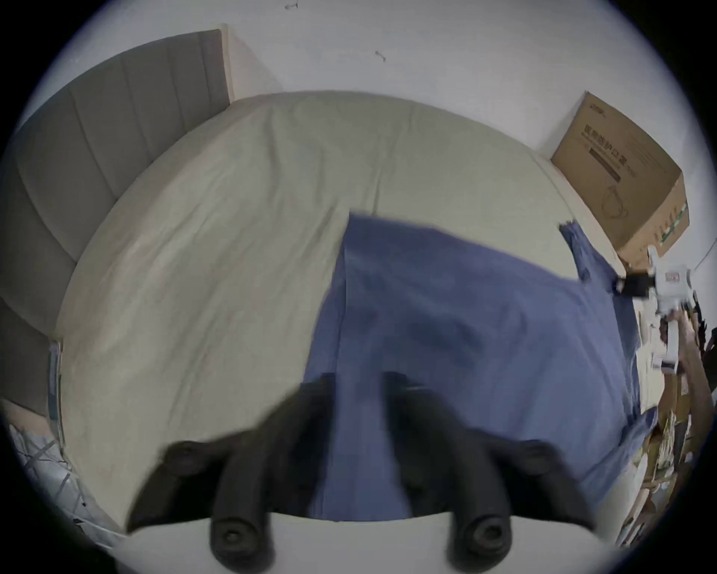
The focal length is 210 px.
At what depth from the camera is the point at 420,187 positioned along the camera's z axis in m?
0.26

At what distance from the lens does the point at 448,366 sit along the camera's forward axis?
15.5cm

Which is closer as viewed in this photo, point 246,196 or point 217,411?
point 217,411

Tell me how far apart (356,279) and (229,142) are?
0.39 meters

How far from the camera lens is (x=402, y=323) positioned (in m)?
0.17

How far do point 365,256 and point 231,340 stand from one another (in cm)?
13.6

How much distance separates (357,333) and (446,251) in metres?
0.13

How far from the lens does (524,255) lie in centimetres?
22.7

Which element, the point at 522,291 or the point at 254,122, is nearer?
the point at 522,291

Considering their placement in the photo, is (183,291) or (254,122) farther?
(254,122)

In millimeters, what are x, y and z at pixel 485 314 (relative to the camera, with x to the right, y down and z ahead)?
(121, 25, 179)

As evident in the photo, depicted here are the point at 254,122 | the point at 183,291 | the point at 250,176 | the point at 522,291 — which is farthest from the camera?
the point at 254,122

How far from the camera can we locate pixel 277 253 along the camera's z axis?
18.6 cm

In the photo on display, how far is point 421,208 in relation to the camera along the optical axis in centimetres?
23.7

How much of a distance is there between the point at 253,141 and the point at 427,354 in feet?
1.41

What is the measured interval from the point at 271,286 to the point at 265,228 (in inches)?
2.74

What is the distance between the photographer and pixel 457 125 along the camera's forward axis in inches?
18.83

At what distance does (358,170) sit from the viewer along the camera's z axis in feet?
0.86

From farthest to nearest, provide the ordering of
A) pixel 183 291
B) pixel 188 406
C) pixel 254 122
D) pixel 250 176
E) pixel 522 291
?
pixel 254 122, pixel 250 176, pixel 522 291, pixel 183 291, pixel 188 406

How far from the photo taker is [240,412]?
120mm

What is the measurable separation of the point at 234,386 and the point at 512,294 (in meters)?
0.28

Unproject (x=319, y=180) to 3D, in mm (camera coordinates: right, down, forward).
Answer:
(-49, -136, 244)

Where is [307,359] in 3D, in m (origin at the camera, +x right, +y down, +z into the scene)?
(-0.037, 0.052, 0.146)
